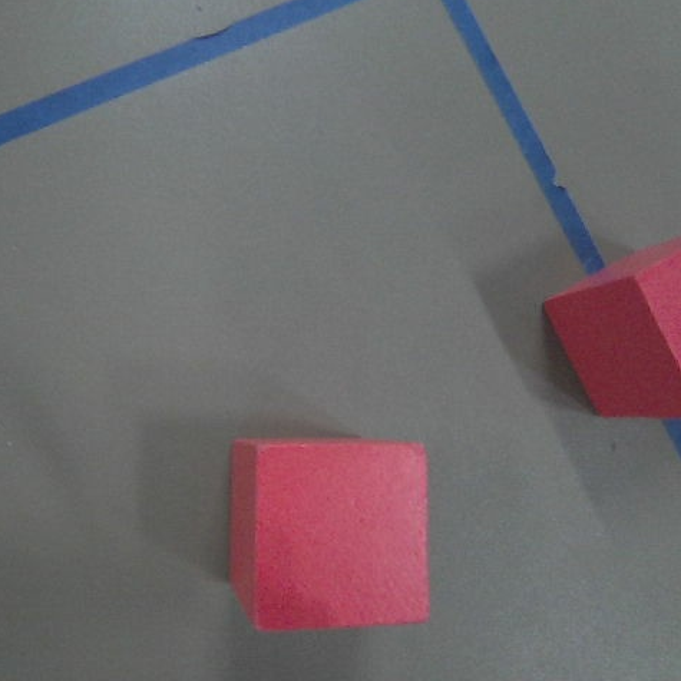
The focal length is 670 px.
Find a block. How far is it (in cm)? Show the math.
Location: (327, 512)
Endpoints: (329, 439), (329, 627)
Apparent size = 627 - 439 = 188 px
True size ~ 5.0 cm
Distance = focal length * true size / apparent size = 670 * 5.0 / 188 = 17.8 cm
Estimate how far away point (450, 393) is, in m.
0.25
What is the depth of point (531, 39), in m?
0.27
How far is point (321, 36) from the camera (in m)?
0.26
